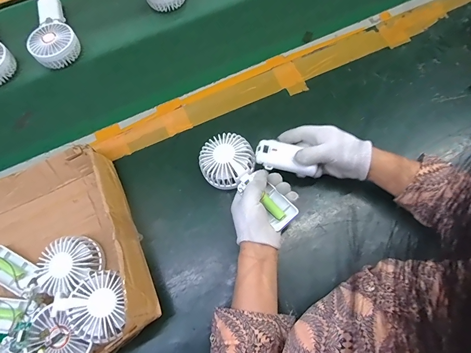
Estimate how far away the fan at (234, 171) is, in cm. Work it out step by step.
Edge pixels: (210, 138), (279, 231)
True span ≈ 17.8 cm
Span in the image = √((279 - 210)² + (231 - 138)²) = 116 px
Focal length ≈ 310 px
Depth = focal length × true span / span in the image = 310 × 17.8 / 116 = 47.6 cm
